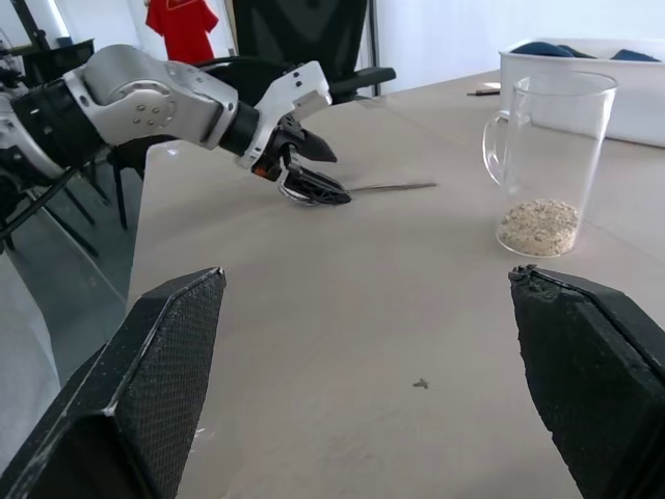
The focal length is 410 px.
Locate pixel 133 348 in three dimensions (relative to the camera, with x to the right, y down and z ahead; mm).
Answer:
(-29, 15, 62)

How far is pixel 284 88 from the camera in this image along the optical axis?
0.361m

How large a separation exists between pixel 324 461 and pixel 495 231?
0.215m

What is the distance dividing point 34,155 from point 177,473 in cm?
30.9

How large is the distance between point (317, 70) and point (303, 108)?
35 mm

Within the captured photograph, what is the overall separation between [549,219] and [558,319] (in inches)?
9.10

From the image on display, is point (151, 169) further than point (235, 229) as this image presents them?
Yes

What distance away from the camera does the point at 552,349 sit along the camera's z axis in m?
0.078

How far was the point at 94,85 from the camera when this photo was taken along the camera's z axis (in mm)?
291

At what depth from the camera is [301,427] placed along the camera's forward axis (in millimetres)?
203

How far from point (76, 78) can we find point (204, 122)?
9.2 cm

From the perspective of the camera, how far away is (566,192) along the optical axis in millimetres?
267

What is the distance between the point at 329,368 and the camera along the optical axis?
23.1cm

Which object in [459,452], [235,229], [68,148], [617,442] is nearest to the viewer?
[617,442]

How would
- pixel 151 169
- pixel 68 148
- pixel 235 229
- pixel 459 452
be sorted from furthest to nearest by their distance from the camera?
pixel 151 169 > pixel 235 229 > pixel 68 148 > pixel 459 452

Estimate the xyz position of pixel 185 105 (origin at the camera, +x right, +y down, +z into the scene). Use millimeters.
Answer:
(-110, -110, 316)

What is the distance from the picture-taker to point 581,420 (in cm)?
7.1

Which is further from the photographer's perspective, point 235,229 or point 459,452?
point 235,229

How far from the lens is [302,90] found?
14.00 inches

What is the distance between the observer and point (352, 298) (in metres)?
0.277

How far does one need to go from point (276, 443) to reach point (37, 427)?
161mm

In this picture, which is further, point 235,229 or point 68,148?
point 235,229

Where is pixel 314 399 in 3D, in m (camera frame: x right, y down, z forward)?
(-0.007, 0.080, 0.215)
